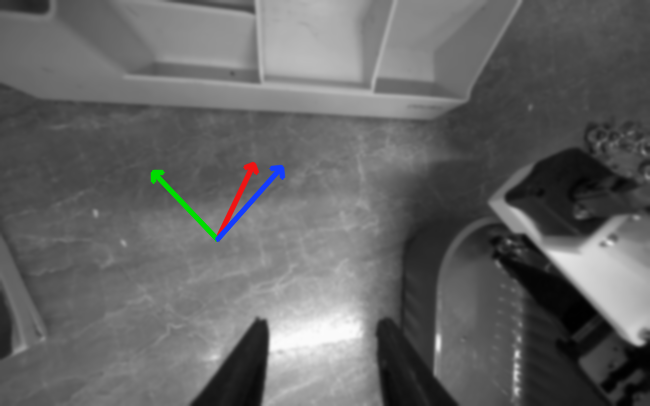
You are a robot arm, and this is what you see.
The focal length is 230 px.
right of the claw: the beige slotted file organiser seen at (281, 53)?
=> no
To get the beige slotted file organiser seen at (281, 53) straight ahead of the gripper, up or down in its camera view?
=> Up in the wrist-cam view.
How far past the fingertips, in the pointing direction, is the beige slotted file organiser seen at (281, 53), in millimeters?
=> Roughly 136 millimeters.
